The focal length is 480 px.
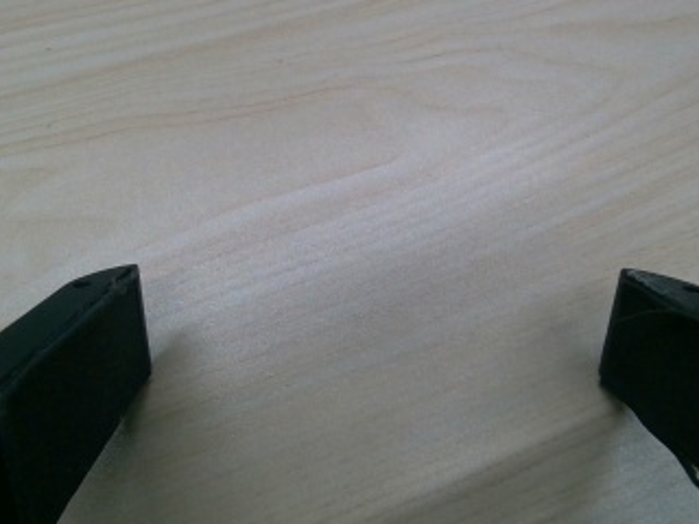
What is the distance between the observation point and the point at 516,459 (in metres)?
0.09

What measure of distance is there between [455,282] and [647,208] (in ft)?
0.17

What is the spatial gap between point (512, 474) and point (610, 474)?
0.02 metres

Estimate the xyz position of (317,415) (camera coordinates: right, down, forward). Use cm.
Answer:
(-0.6, 3.0, 9.1)

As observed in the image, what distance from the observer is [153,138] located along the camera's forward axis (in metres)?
0.12

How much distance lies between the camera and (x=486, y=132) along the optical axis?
12.4cm

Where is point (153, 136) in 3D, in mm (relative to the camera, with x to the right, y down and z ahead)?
(-51, -33, 122)

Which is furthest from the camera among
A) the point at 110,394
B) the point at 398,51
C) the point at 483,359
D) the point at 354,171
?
the point at 398,51

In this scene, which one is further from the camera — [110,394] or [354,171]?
[354,171]

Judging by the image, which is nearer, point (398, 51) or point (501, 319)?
point (501, 319)

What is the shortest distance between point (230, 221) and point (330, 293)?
0.03 meters

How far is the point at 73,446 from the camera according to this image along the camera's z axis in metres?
0.06

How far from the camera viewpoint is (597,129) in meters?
0.12

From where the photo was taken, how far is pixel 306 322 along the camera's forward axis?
10.0 centimetres

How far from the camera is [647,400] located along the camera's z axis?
7.7 cm

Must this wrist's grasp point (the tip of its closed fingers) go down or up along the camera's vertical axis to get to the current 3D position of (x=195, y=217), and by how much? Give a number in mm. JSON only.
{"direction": "up", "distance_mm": 18}

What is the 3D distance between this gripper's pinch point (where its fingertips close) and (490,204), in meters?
0.04

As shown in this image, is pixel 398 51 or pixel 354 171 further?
pixel 398 51

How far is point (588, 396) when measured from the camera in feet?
0.31

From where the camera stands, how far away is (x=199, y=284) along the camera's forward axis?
10.3 cm

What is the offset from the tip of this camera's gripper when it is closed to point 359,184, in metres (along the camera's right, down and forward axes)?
(-0.003, -0.026, 0.002)

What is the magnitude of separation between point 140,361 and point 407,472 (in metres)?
0.05

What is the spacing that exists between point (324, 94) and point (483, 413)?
9.0 cm

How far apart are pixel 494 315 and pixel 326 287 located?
0.04 m

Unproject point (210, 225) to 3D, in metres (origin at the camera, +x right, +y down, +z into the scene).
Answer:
(-0.033, -0.008, 0.110)

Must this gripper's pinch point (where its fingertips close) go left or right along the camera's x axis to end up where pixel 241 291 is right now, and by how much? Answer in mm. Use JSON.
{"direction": "left", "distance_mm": 29}

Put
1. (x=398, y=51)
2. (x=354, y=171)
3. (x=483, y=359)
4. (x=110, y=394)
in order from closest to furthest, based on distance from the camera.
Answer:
(x=110, y=394) < (x=483, y=359) < (x=354, y=171) < (x=398, y=51)
